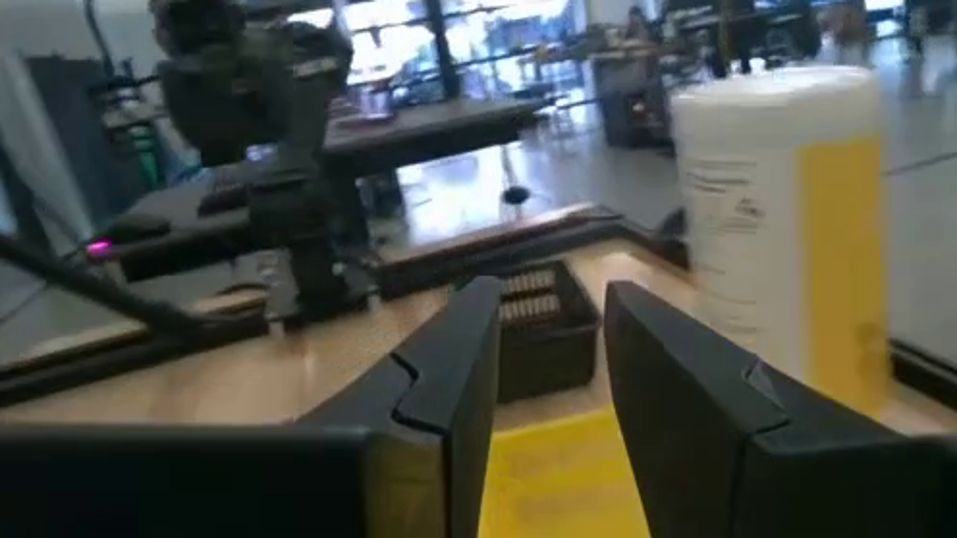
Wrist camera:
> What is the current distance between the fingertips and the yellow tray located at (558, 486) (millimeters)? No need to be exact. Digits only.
278
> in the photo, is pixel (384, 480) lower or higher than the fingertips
lower
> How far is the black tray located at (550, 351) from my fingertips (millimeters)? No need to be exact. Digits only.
362
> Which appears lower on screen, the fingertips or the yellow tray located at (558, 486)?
the yellow tray located at (558, 486)
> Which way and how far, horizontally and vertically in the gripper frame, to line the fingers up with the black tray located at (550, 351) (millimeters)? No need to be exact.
right 22, then down 213
